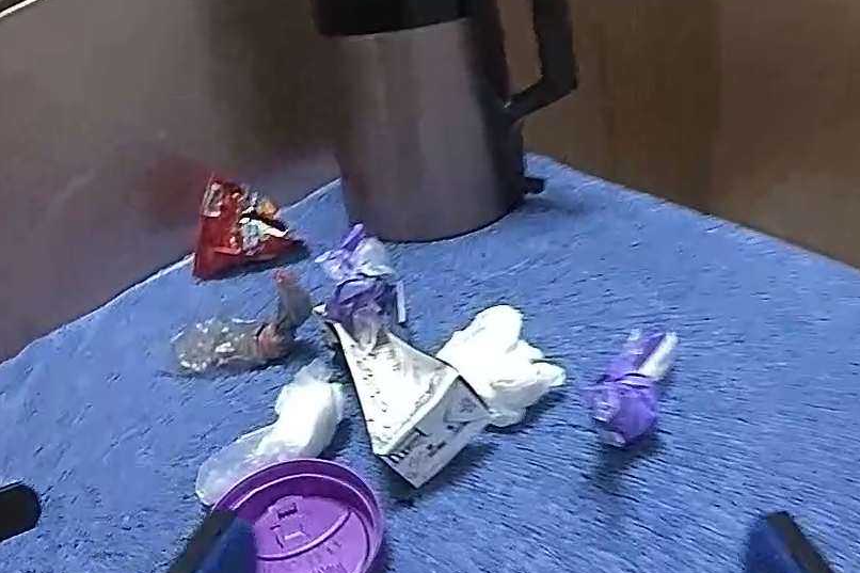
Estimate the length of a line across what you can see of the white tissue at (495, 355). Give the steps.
Real size ≈ 5.7 cm
Endpoints: (469, 322), (534, 405)
Apparent size = sqrt((534 - 469)^2 + (405 - 322)^2) = 105 px
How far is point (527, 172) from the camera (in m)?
0.567
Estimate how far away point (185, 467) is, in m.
0.330
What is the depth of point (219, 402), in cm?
37.1
